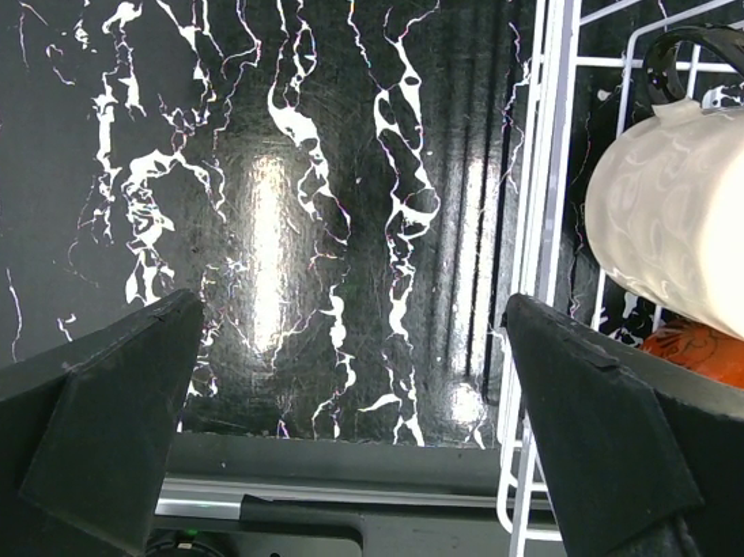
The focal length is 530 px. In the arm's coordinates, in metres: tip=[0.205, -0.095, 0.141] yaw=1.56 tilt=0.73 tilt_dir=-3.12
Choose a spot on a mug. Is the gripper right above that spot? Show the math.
Mug: at (691, 218)
Spot straight below the gripper: (364, 239)
Offset right in the picture ≈ 0.107 m
Offset up in the picture ≈ 0.024 m
Picture right, in the arm's axes = (cos(yaw), sin(yaw)) = (cos(1.56), sin(1.56)) = (0.011, 1.000)
Picture up, in the arm's axes = (-sin(yaw), cos(yaw)) = (-1.000, 0.011)
Move = offset right * picture right + offset up * picture up = 0.107 * (0.011, 1.000) + 0.024 * (-1.000, 0.011) = (-0.023, 0.107) m
Target = tip + move = (0.205, -0.095) + (-0.023, 0.107) = (0.182, 0.012) m
Length of the move = sqrt((-0.023)^2 + 0.107^2) = 0.109 m
Lined up (within 0.02 m)? 0.109 >= 0.02, so no
